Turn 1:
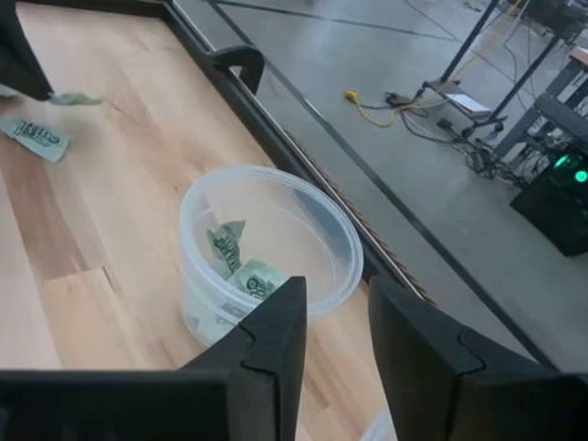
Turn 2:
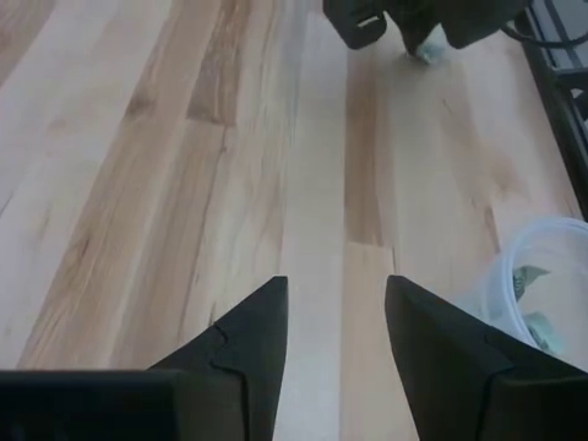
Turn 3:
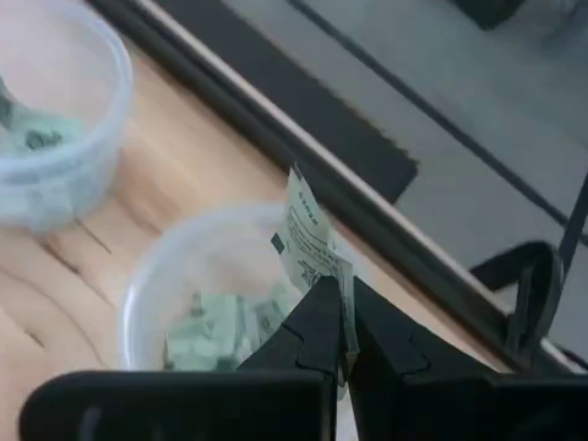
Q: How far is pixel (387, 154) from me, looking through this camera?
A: 1.55 m
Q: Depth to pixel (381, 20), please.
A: 1.95 m
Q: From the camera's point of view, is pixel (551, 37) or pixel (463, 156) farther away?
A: Pixel (551, 37)
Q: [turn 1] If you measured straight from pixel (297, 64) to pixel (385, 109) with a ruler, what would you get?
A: 0.68 m
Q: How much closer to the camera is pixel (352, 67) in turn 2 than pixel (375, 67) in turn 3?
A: 1.39 m
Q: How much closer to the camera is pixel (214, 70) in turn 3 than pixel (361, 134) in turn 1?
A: 2.09 m
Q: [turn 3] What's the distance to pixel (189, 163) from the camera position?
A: 0.28 m
